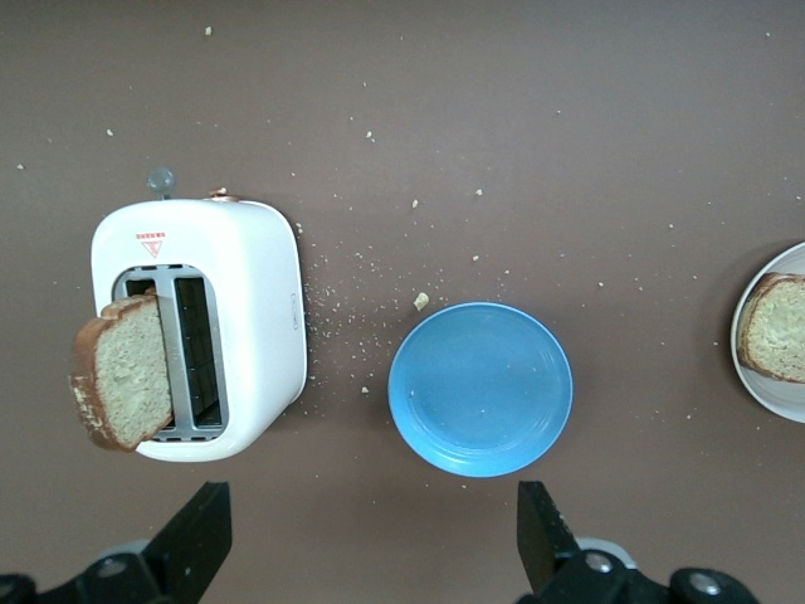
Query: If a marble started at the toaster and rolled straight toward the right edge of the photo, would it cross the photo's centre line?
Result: yes
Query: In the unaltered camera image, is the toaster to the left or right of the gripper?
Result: left
